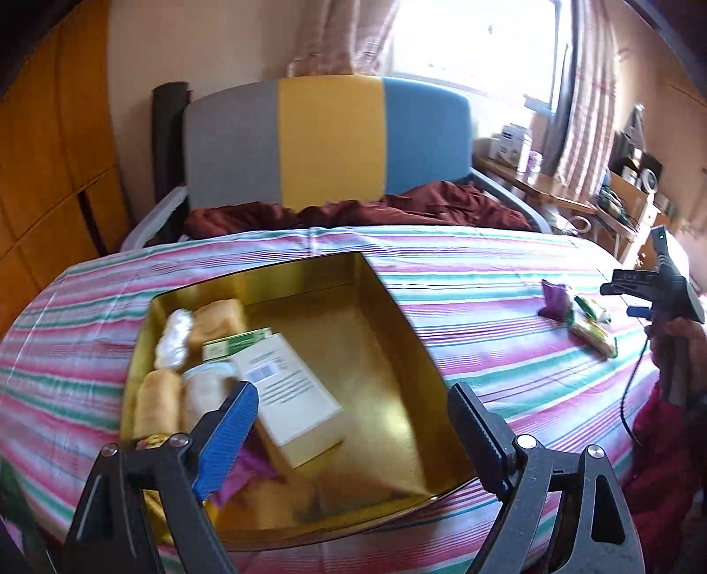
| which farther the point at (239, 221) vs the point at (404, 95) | point at (404, 95) |
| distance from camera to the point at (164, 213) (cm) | 67 |
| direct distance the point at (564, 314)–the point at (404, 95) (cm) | 92 |
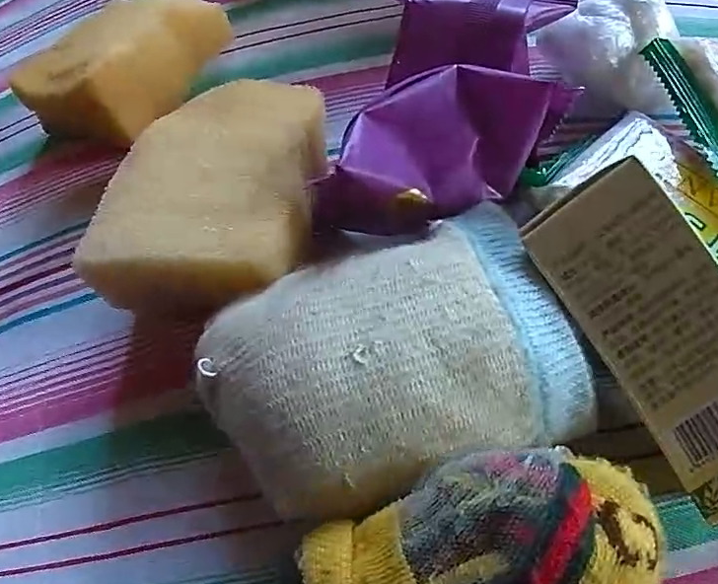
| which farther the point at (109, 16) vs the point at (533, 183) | point at (109, 16) |
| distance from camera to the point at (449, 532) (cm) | 9 |
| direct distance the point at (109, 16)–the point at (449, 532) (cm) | 23 |
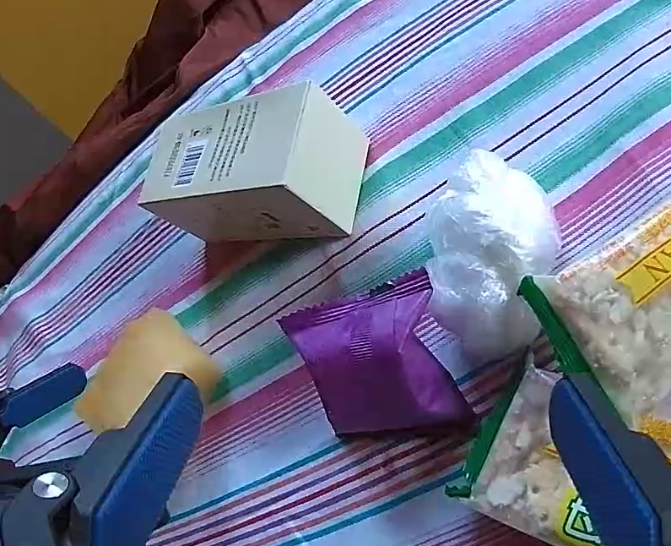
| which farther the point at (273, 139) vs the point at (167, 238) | point at (167, 238) |
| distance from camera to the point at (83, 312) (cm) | 33 |
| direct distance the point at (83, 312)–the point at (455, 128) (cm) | 27 |
